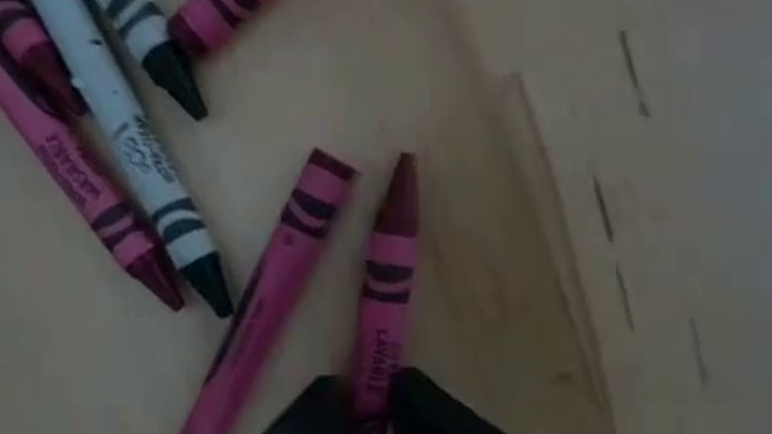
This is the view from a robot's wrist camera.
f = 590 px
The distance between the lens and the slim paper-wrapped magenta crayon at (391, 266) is 95 millimetres.
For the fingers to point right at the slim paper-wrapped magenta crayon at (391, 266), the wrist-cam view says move up.
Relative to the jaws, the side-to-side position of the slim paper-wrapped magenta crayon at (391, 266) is 3 millimetres right.
